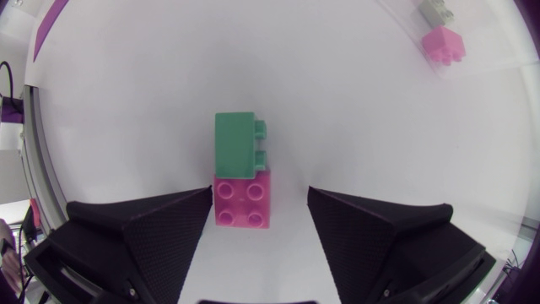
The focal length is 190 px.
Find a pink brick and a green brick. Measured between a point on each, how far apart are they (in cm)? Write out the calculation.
Pink brick: pixel (240, 194), depth ≈ 10.0 cm
Green brick: pixel (240, 160), depth ≈ 9.0 cm
Gap across the image ≈ 2.0 cm
Depth gap = 10.0 − 9.0 = 1.0 cm
Distance = √(gap across the image² + depth gap²) = √(2.0² + 1.0²) = 2.2 cm
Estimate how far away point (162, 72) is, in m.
0.12
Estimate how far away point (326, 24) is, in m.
0.12
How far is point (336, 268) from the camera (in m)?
0.07
